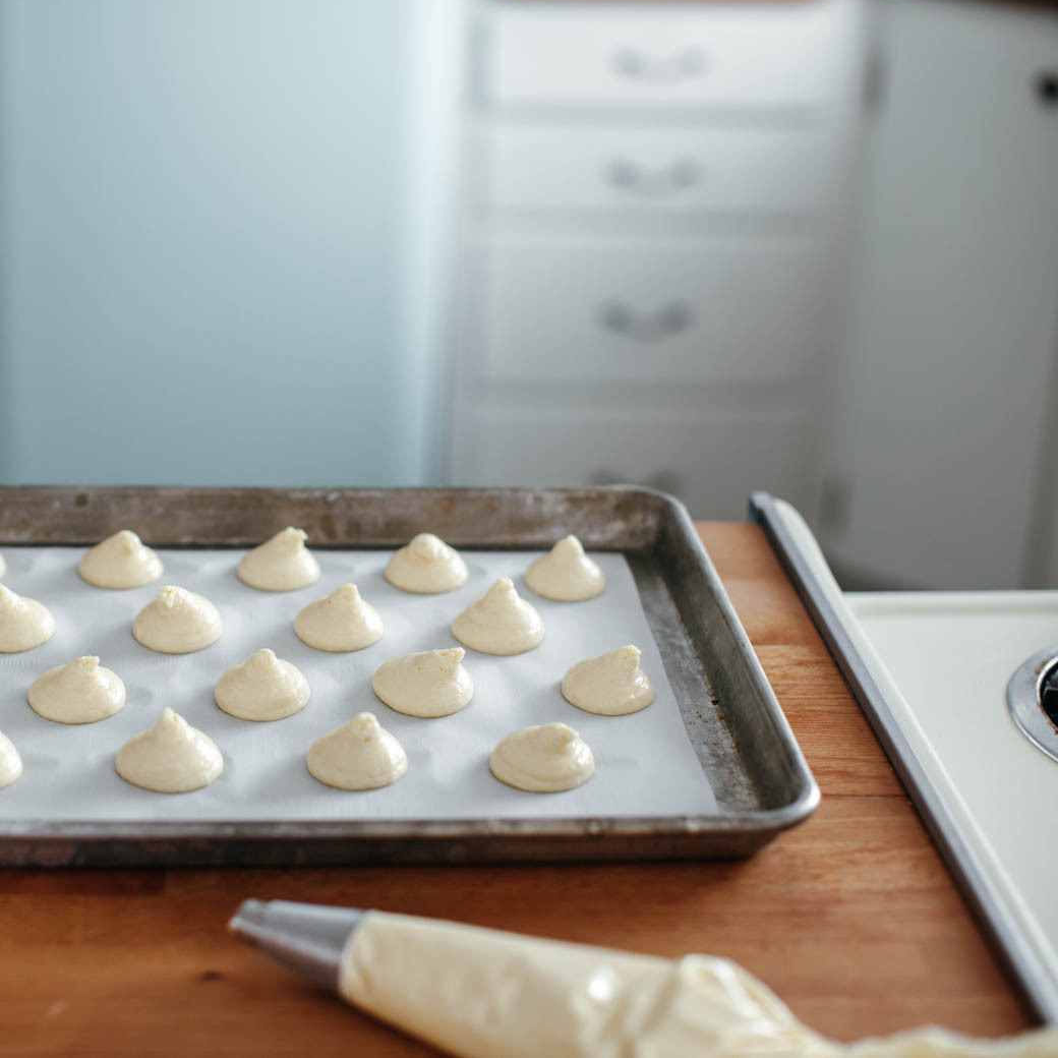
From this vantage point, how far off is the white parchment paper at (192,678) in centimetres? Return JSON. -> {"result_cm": 104.9}
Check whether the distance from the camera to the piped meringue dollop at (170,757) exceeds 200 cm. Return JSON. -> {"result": false}
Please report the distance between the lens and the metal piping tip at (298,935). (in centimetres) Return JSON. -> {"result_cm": 84.7}
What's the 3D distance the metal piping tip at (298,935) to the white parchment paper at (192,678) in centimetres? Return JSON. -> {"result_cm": 22.1}
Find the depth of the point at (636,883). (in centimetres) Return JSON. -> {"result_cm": 90.3}
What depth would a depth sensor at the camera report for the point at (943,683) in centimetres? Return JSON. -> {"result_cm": 104.1}
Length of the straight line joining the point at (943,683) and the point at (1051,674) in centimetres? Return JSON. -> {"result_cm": 5.0}
